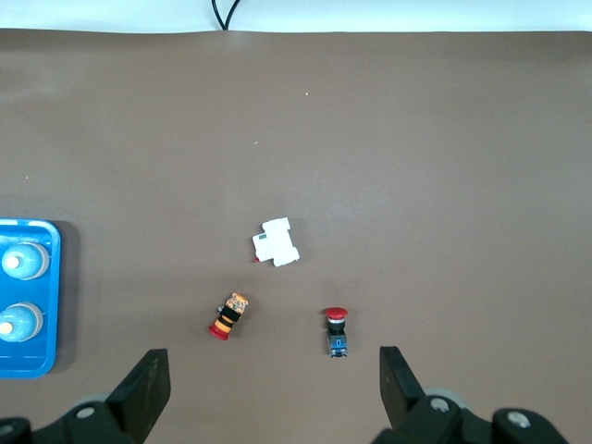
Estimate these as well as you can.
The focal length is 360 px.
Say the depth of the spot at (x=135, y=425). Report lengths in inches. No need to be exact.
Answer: around 5 in
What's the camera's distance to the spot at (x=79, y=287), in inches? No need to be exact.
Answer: around 25 in
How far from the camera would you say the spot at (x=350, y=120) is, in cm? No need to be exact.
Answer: around 65 cm
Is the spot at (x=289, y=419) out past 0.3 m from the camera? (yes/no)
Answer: yes
